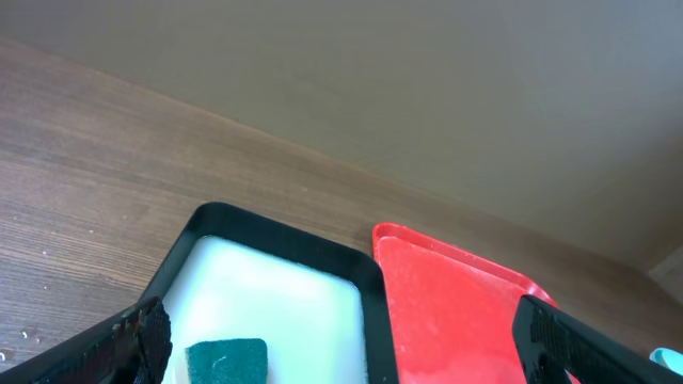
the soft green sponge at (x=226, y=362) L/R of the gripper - Left.
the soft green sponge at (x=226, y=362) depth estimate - 21.3 cm.
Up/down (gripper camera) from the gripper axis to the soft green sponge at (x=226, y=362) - Down.
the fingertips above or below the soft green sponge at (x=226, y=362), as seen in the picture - Above.
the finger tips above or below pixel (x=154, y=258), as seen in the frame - Below.
